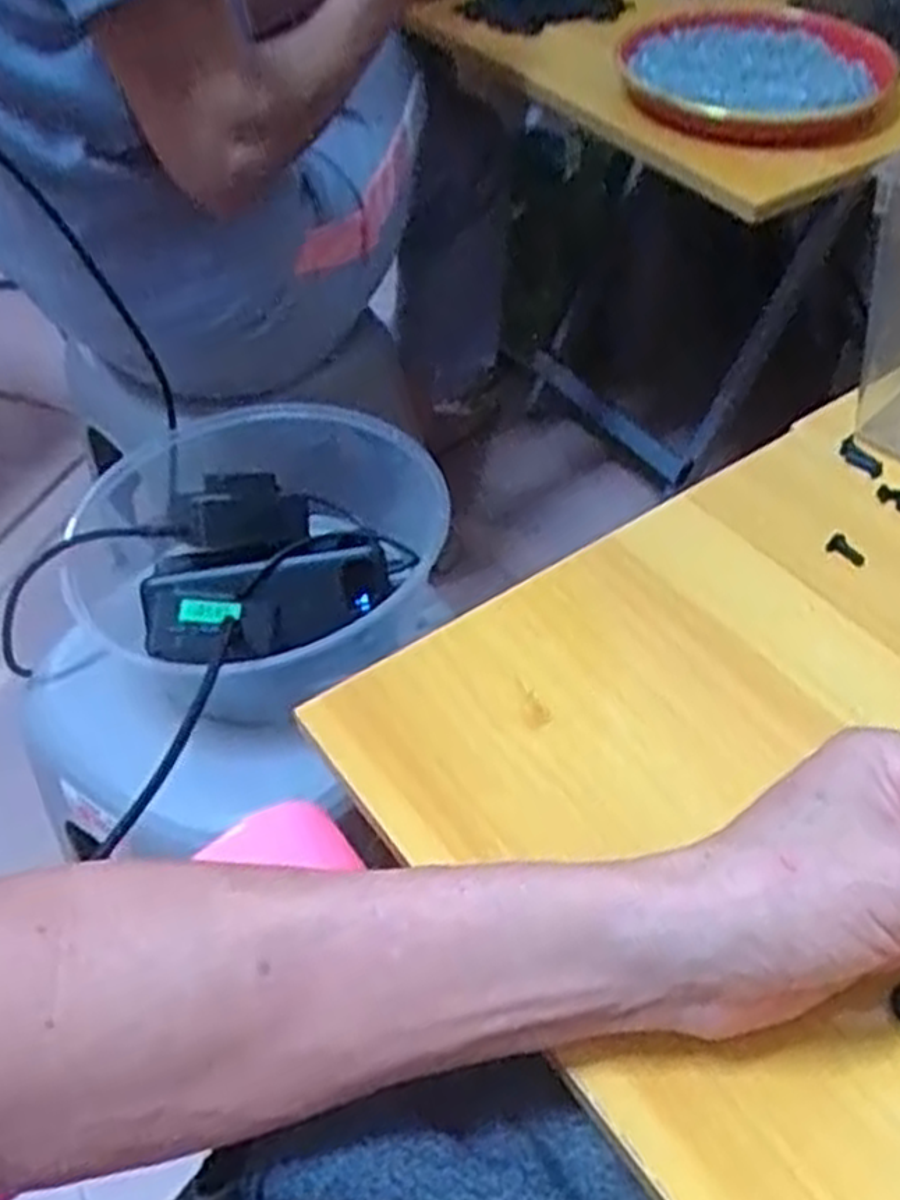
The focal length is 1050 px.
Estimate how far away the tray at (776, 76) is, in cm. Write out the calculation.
Endpoints: (620, 76), (899, 76)
Physical span ~ 23.2 cm
Apparent span = 899 - 620 = 279 px
Distance = focal length * physical span / apparent span = 1050 * 23.2 / 279 = 87.3 cm
